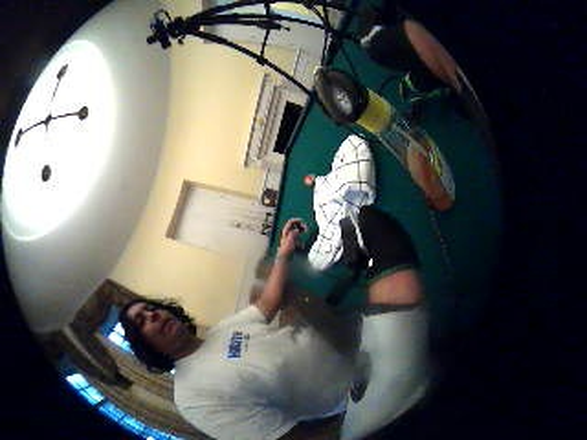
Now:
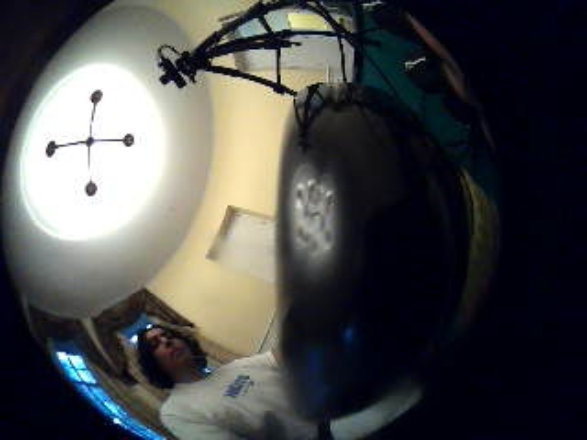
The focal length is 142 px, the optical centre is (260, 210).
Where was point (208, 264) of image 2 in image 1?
[168, 244]
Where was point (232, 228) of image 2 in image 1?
[188, 203]
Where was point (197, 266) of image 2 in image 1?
[157, 247]
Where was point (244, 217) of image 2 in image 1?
[200, 191]
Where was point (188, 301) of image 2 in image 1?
[153, 284]
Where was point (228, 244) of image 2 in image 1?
[186, 221]
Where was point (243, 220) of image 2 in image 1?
[199, 195]
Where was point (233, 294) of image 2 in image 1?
[198, 270]
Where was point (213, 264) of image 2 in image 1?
[173, 243]
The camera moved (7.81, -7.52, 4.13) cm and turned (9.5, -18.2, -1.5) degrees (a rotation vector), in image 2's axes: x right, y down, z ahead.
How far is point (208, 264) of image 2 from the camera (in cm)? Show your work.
Same point in image 1: (168, 244)
Lens distortion: too large to triangulate
Depth by eye ≈ 293.5 cm
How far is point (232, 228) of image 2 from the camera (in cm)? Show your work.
Same point in image 1: (188, 203)
Lens distortion: small
Corrected for the turn = (188, 203) rotated by (-9.5, 18.2, 1.5) degrees = (238, 225)
Parallax in x = 238 - 232 = 6 px, too small to triangulate
Depth by eye ≈ 355.0 cm
